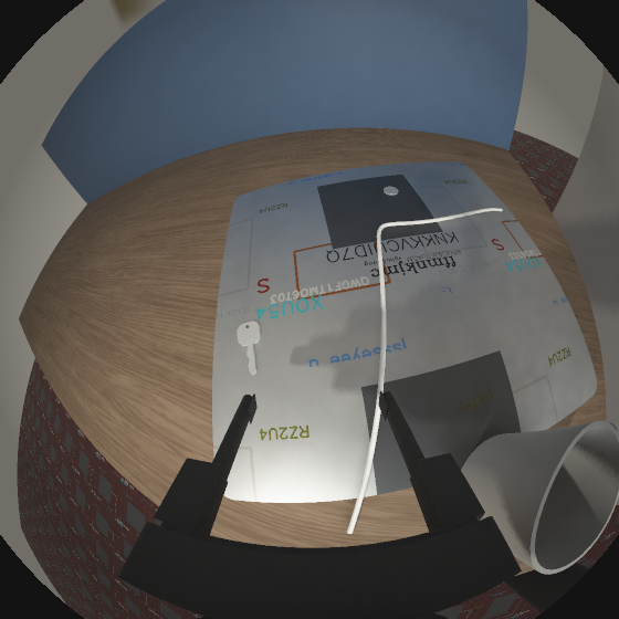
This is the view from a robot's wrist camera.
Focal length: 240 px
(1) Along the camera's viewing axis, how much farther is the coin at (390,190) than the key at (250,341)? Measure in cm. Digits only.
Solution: 7.3
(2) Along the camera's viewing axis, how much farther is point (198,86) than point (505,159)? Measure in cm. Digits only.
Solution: 6.4
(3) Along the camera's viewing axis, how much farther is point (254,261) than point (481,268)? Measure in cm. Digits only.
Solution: 6.5
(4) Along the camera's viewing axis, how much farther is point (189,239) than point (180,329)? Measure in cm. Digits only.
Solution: 8.6
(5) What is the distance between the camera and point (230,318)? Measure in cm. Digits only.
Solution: 25.1
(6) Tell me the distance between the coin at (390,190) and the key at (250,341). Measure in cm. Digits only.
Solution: 28.0
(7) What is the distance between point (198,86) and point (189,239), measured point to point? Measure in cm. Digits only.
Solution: 49.7
